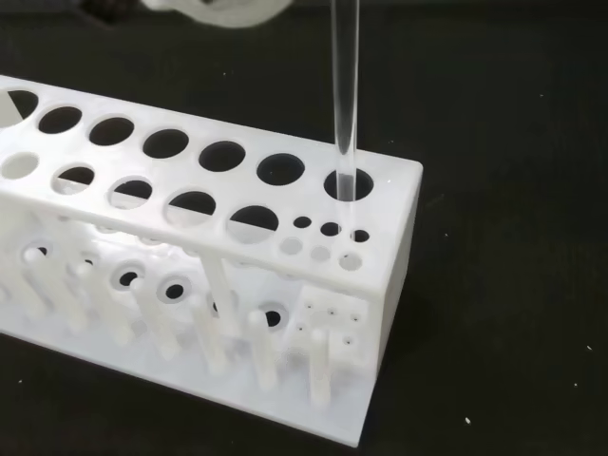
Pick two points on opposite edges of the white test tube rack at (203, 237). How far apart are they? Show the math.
Physical size ~ 13.2 cm
Edges: (159, 383), (214, 121)
Size in pixels = sqrt((214 - 159)**2 + (383 - 121)**2) = 268 px
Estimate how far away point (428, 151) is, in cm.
37.9
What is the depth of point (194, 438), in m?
0.27
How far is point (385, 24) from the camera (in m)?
0.47
